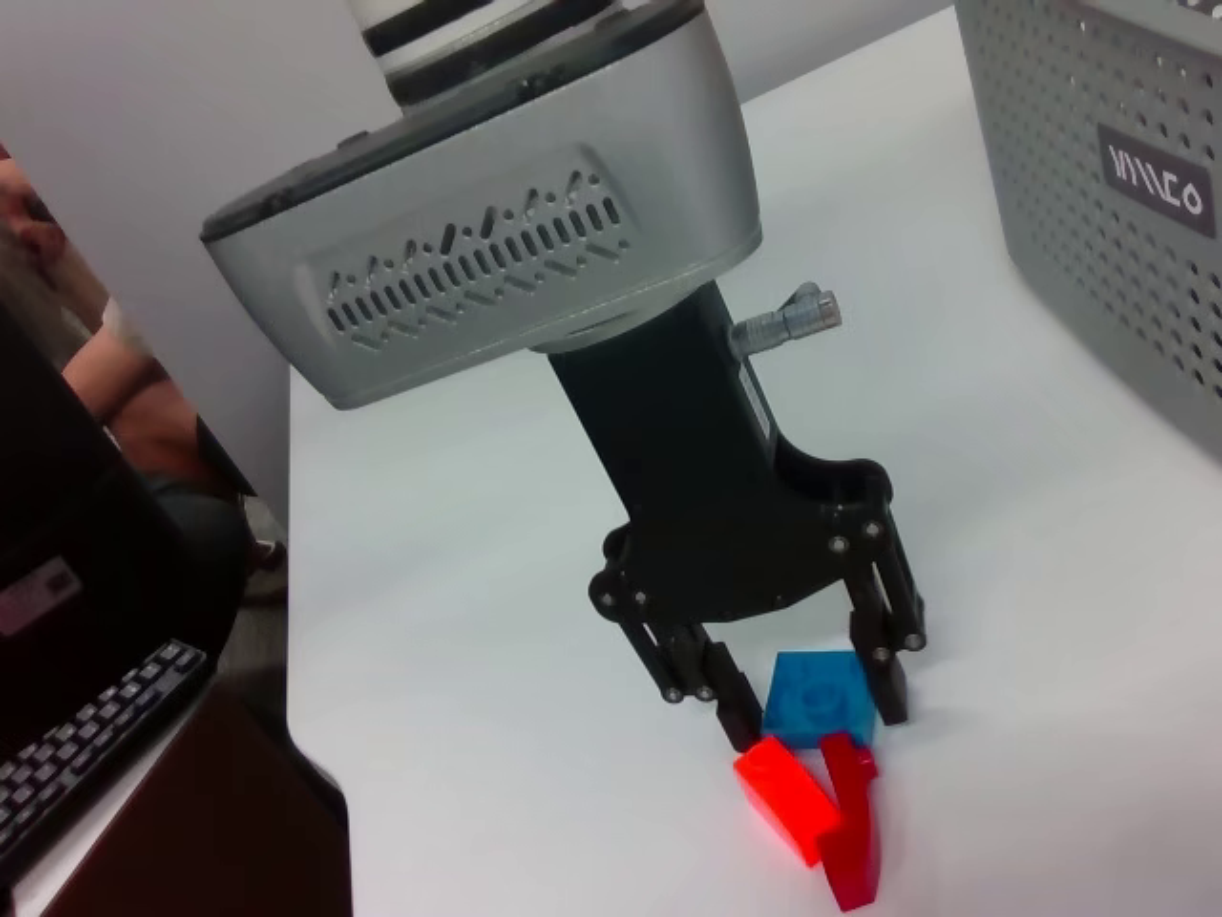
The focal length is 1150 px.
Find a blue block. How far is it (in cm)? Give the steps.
Pixel: (821, 698)
Endpoints: (767, 702), (870, 699)
Size in pixels = √((870 − 767)² + (702 − 699)²) = 103 px
True size ≈ 3.2 cm
Depth = focal length × true size ÷ size in pixels = 1150 × 3.2 ÷ 103 = 35.7 cm
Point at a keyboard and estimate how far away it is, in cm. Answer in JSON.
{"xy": [77, 755], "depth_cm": 78.9}
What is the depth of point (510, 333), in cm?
22.7
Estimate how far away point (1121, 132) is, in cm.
33.8
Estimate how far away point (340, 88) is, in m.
0.704
